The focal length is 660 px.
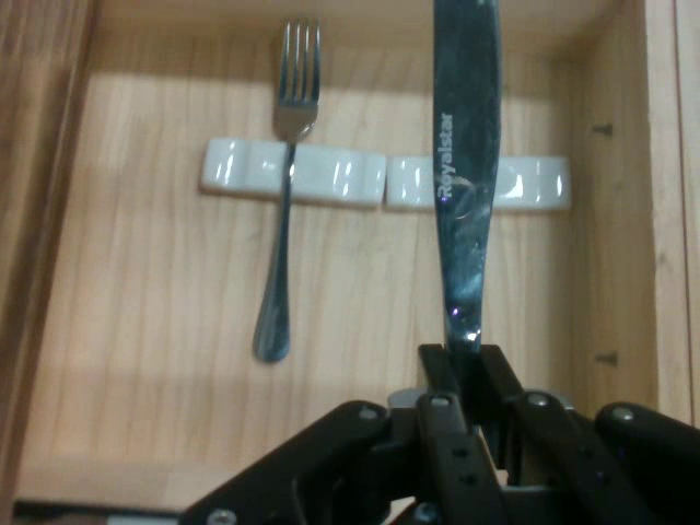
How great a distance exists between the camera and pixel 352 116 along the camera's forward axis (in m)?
0.437

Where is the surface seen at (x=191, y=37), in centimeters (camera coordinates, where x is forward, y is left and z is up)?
(45.1, 10.7, 15.2)

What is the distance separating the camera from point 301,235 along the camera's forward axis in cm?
41.7

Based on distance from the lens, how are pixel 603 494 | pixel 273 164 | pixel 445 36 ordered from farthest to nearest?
pixel 273 164, pixel 445 36, pixel 603 494

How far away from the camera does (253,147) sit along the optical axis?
1.379ft

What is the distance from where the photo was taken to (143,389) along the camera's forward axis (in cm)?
39.3

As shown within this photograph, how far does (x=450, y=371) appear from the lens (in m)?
0.162

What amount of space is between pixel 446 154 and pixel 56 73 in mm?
224

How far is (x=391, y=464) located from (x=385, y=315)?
0.275 m

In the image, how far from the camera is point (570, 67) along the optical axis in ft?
1.458

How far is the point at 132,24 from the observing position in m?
0.441

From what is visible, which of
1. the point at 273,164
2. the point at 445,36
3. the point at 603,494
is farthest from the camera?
the point at 273,164

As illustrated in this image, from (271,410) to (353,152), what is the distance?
16.8 cm

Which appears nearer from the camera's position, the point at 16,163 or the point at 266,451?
the point at 16,163

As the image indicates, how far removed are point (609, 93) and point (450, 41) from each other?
0.255 meters

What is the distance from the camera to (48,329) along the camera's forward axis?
0.401 metres

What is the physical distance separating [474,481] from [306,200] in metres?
0.327

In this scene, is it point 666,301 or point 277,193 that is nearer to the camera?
point 666,301

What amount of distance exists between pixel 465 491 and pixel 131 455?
1.072ft

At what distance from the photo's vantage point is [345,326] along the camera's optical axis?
40.3cm

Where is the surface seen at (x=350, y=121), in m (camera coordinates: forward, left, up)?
(0.436, 0.000, 0.092)

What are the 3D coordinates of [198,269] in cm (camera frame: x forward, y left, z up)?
(41.2, 9.5, -0.5)
